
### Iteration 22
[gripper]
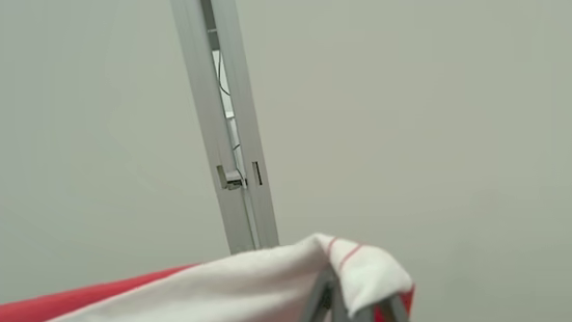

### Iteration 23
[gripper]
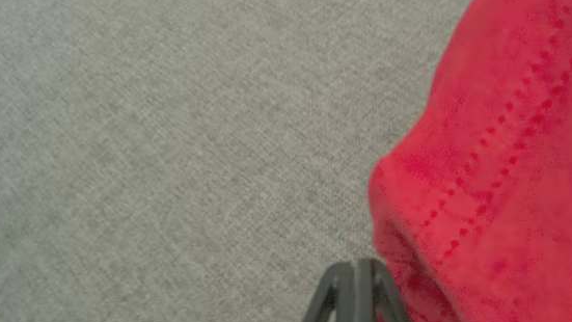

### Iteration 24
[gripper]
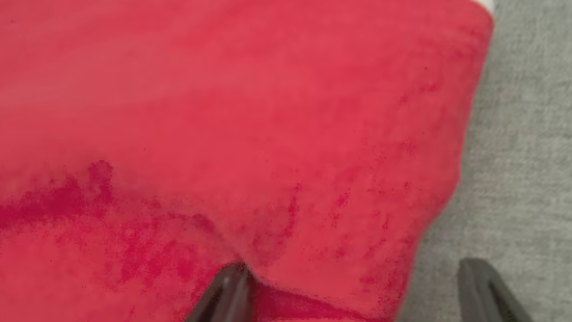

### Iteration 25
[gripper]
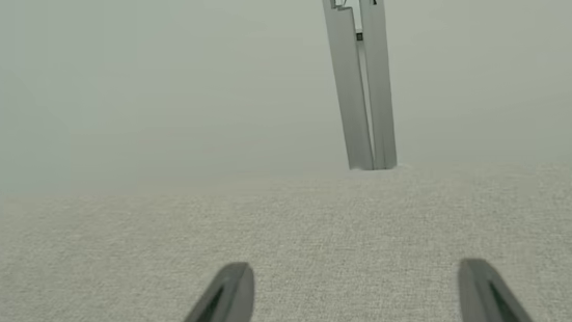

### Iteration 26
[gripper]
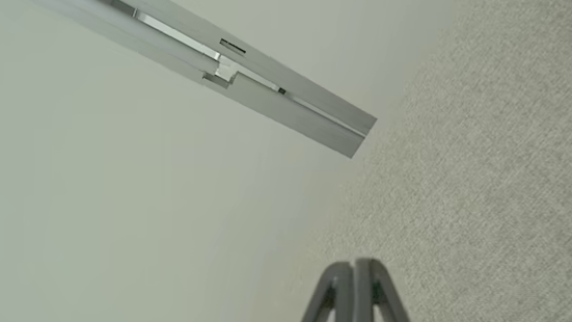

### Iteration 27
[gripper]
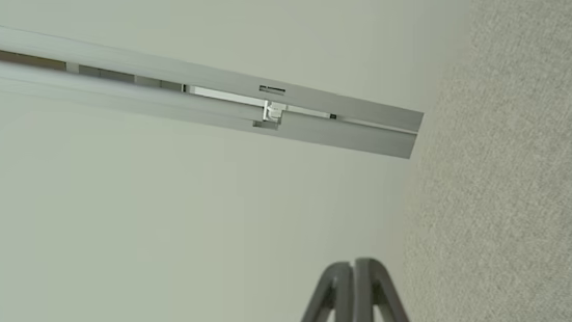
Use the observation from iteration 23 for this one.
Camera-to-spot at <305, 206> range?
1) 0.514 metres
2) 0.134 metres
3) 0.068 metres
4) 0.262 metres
2

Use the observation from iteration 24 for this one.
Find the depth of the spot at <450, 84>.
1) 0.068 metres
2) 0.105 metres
2

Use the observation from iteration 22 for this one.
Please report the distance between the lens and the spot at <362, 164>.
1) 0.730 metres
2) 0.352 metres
1

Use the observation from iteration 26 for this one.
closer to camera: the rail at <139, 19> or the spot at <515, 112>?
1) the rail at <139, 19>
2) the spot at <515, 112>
2

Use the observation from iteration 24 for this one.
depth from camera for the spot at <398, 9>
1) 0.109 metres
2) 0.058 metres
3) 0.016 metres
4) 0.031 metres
1

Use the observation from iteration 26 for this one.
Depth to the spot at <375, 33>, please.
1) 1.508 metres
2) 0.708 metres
2

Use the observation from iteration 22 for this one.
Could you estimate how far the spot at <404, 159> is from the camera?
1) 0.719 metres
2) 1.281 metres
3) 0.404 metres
1

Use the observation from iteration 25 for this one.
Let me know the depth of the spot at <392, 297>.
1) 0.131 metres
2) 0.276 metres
2

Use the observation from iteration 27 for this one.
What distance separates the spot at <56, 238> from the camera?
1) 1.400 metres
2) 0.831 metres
2

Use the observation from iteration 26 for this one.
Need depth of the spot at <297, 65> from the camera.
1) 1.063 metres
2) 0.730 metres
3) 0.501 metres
2

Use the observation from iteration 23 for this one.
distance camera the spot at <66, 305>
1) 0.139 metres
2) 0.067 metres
1

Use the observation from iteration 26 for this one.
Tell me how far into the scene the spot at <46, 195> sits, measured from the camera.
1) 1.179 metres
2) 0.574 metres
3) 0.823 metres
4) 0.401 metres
3

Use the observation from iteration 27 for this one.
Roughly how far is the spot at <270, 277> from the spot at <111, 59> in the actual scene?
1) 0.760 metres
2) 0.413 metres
2

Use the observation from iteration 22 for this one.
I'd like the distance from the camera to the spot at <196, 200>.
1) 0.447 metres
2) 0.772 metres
2

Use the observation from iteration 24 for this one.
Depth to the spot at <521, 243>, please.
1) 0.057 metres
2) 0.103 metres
2

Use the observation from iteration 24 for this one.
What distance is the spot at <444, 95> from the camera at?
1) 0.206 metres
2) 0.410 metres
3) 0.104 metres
3

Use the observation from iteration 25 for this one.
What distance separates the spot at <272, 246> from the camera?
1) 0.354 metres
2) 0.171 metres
1

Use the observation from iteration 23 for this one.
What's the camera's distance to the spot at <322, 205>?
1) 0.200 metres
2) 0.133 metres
2

